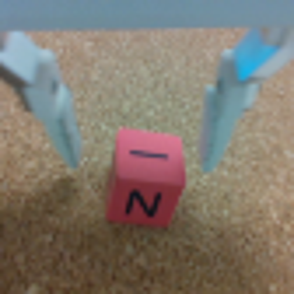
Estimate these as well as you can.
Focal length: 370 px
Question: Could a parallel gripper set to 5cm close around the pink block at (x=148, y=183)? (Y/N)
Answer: Y

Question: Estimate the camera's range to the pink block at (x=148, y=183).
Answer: 17.1cm

